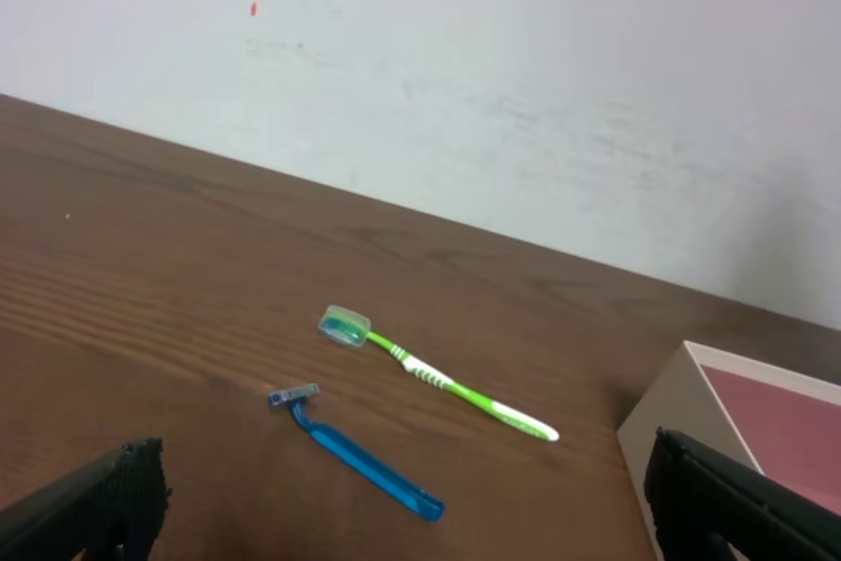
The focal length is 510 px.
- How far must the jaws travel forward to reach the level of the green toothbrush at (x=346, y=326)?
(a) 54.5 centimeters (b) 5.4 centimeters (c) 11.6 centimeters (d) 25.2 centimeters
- (d) 25.2 centimeters
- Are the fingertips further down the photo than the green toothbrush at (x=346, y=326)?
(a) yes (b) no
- (a) yes
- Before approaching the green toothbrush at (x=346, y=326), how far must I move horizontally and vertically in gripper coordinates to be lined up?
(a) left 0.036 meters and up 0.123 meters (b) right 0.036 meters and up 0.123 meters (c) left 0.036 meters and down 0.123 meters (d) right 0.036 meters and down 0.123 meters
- (c) left 0.036 meters and down 0.123 meters
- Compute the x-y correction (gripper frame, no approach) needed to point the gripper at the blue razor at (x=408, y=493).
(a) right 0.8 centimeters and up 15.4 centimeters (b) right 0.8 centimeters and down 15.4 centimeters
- (b) right 0.8 centimeters and down 15.4 centimeters
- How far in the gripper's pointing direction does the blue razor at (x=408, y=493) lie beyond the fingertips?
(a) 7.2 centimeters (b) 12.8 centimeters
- (b) 12.8 centimeters
